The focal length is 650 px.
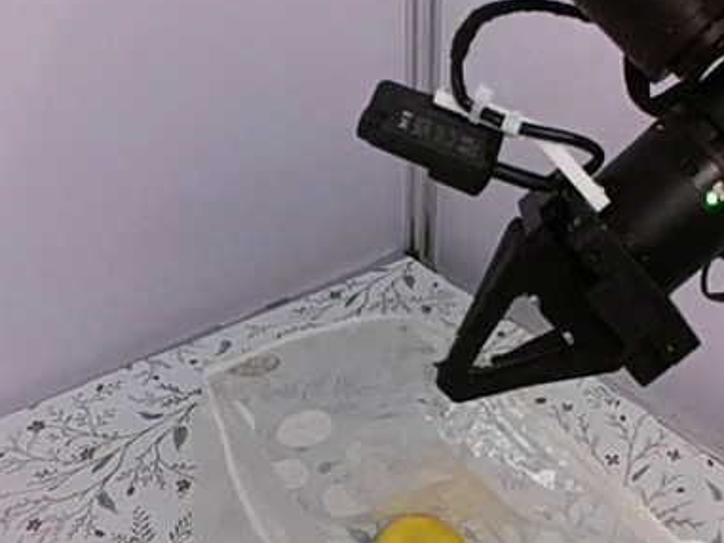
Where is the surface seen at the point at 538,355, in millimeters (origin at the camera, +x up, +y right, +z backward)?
(-34, 72, -256)

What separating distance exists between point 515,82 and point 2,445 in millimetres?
650

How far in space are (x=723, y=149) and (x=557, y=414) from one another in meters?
0.420

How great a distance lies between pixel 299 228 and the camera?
0.756 m

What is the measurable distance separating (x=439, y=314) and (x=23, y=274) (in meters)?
0.447

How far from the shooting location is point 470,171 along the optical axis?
9.14 inches

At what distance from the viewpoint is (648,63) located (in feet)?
0.731

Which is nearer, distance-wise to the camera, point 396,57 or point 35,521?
point 35,521

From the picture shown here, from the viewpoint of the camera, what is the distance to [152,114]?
59.0 cm

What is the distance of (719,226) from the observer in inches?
8.34

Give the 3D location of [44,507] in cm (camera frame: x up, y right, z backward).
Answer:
(-20.4, -27.8, -49.4)

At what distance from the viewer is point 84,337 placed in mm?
636

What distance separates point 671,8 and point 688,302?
1.448ft

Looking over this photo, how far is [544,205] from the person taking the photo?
0.244 m

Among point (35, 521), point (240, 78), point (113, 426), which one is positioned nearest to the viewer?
point (35, 521)

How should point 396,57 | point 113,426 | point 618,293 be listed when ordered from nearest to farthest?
point 618,293
point 113,426
point 396,57

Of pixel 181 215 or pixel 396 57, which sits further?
pixel 396 57

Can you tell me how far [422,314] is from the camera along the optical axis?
0.728 meters

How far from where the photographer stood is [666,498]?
48.7 cm

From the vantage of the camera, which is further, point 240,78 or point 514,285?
point 240,78

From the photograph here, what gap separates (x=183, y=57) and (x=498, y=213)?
40.1 centimetres

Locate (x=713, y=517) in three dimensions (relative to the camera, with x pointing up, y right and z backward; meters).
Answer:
(-0.207, 0.295, -0.463)

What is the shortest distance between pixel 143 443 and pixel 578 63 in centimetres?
55.6
